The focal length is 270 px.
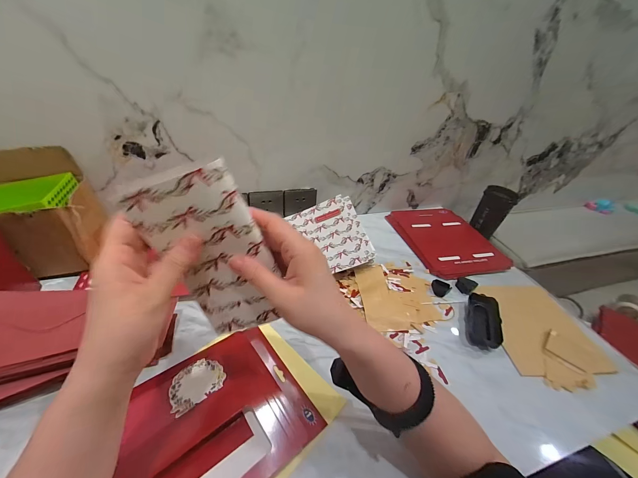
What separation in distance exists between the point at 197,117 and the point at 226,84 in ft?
0.278

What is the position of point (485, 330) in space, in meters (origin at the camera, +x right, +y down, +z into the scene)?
(0.304, 0.167, 0.492)

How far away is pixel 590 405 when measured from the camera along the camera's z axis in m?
0.456

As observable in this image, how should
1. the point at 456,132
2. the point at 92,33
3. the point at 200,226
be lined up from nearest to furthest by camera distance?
the point at 200,226
the point at 92,33
the point at 456,132

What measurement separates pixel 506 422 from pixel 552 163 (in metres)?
0.840

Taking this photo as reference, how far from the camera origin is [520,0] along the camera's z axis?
0.538 meters

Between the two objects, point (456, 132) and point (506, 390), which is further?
point (456, 132)

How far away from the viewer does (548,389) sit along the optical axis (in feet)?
1.431

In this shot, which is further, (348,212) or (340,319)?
(348,212)

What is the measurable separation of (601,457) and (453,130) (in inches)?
27.00

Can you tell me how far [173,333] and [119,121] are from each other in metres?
0.387

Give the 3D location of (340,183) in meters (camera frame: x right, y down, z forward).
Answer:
(0.056, -0.144, 0.692)

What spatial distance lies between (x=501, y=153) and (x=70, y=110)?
3.294 ft

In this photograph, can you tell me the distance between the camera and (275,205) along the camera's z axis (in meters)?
0.671

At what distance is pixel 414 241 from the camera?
0.708 metres

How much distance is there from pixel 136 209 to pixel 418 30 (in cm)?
61.9

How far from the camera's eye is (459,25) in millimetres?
526

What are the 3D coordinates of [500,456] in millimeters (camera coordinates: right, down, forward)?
(188, 226, 280)

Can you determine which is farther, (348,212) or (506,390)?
(348,212)

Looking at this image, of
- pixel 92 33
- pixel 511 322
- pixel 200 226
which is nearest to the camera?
pixel 200 226

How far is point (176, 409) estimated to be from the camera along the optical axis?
342mm

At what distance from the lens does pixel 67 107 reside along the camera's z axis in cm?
45.0

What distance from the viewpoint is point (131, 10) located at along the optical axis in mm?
427
